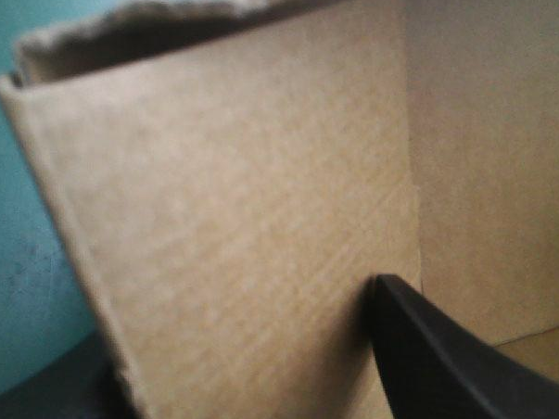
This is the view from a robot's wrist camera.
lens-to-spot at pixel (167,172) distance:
2.7in.
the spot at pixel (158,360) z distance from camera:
2.8in.
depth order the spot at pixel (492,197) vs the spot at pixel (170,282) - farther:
The spot at pixel (492,197).
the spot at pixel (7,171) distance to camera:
10.4in.
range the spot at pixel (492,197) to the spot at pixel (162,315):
6.4in.
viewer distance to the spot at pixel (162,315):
2.8in.
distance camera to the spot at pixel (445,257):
7.6in.
